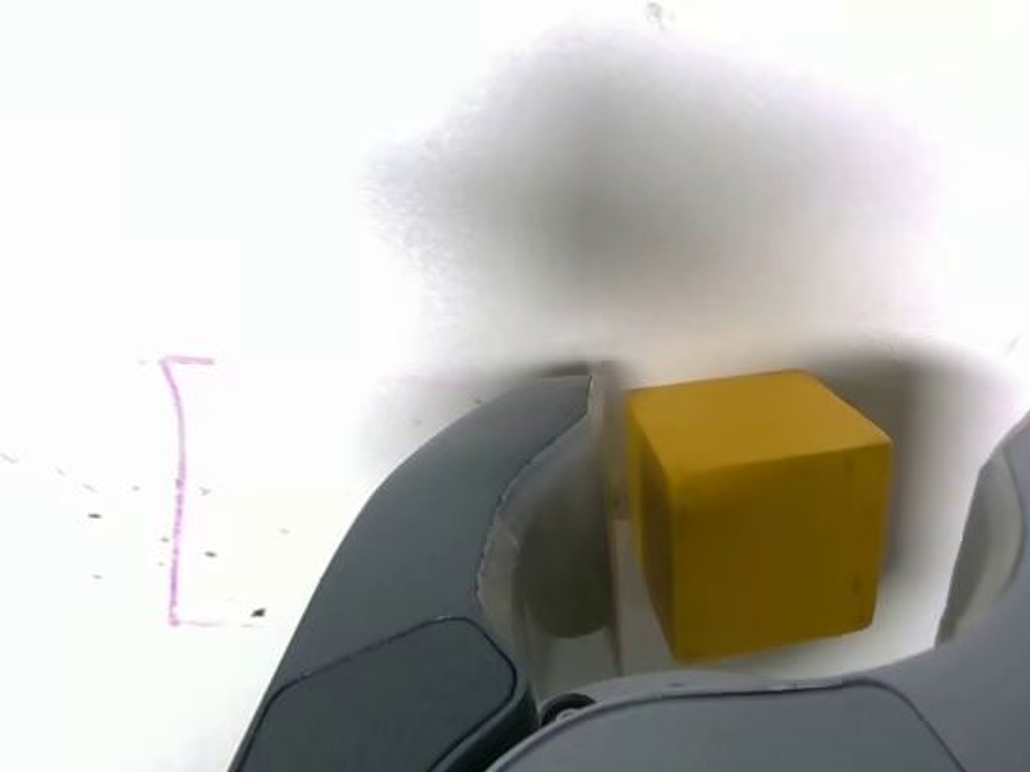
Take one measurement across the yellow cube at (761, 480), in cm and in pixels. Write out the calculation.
Actual span: about 5.2 cm
Opposite edges: (748, 376), (782, 647)
Span in the image = sqrt((782 - 748)^2 + (647 - 376)^2) = 273 px
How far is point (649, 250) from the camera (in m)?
0.140
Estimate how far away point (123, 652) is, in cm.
15.9
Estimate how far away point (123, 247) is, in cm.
12.7
